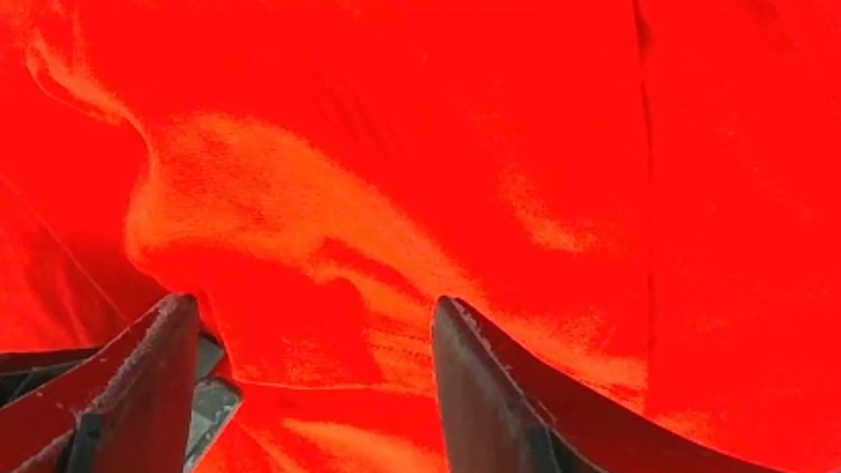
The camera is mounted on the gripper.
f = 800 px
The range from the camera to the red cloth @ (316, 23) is 0.210m.
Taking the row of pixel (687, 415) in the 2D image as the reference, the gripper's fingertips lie above it.
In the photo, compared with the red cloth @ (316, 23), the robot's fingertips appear lower.
